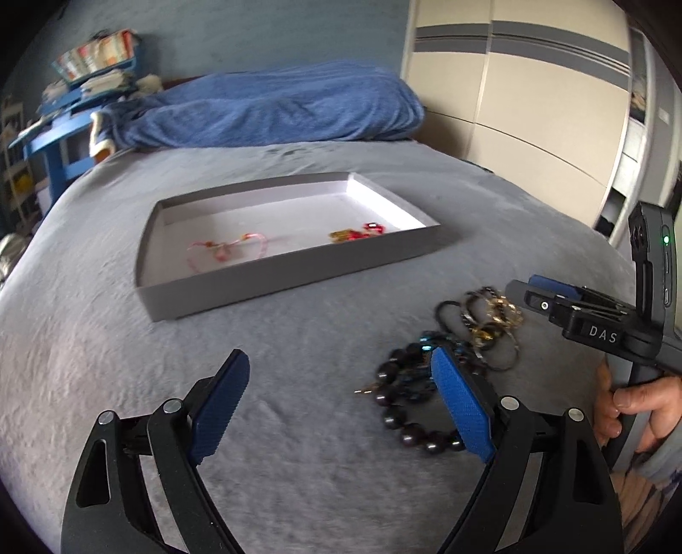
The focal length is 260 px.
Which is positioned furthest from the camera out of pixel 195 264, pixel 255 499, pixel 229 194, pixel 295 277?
pixel 229 194

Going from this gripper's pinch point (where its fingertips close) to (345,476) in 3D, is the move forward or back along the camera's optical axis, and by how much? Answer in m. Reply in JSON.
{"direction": "back", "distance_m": 0.022}

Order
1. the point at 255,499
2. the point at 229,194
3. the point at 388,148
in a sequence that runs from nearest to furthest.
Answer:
the point at 255,499 → the point at 229,194 → the point at 388,148

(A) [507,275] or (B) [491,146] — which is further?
(B) [491,146]

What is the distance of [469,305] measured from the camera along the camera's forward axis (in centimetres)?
22.7

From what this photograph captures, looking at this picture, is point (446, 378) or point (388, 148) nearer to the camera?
point (446, 378)

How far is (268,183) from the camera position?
33.9 centimetres

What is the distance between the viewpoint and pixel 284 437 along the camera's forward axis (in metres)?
0.124

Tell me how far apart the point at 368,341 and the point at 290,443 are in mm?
91

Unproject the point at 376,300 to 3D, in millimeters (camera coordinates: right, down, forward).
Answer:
(30, 16, 221)

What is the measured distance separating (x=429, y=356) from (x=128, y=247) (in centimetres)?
34.9

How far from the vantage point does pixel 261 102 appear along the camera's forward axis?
80.3cm

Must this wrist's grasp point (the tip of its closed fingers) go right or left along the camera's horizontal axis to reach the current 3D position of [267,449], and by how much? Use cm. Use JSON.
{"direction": "left", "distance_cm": 3.9}

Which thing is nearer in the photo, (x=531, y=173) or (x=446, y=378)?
(x=446, y=378)

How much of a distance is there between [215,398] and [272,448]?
2.58 inches

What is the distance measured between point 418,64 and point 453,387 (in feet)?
7.469

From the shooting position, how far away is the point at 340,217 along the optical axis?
334mm

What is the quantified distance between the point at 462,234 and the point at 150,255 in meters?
0.389

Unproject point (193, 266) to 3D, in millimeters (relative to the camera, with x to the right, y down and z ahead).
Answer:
(-145, -15, 230)

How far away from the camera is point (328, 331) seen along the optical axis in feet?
0.621

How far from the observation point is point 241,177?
46.1 cm

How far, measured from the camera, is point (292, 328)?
7.39 inches

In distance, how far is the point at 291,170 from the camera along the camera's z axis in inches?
20.17

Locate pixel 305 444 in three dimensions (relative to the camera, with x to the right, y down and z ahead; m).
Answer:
(-0.019, 0.089, 0.122)

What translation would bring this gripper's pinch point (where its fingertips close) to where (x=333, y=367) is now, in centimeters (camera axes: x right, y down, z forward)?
(-0.5, 2.1, 3.4)

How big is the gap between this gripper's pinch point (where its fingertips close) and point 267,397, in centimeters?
5.7

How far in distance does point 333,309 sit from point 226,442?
0.128 metres
